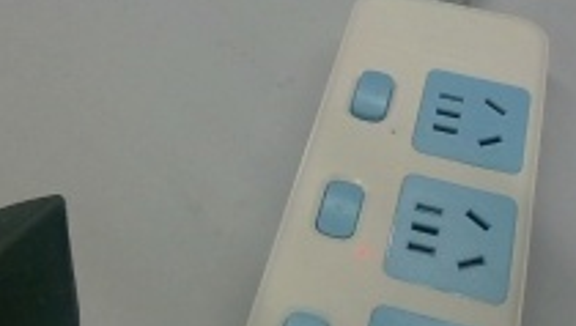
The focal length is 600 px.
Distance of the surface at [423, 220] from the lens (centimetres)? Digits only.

17.1

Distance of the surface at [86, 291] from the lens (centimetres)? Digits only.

19.4

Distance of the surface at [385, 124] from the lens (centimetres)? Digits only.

18.9

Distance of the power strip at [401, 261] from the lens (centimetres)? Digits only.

16.4

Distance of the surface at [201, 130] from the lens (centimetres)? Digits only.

22.5

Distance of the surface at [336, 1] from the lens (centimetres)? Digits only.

25.8

